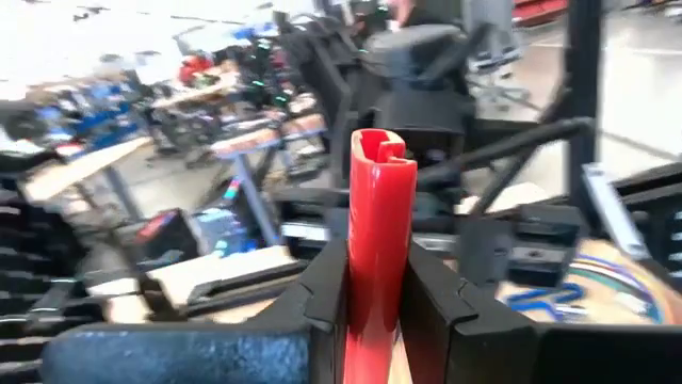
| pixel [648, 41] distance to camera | 4.2m |
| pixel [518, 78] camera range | 4.2m |
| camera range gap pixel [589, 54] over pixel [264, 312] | 0.4m |
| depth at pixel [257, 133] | 1.8m |
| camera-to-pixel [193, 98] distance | 4.9m |
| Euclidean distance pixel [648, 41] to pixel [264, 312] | 6.0m |
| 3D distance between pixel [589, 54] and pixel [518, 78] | 4.3m |
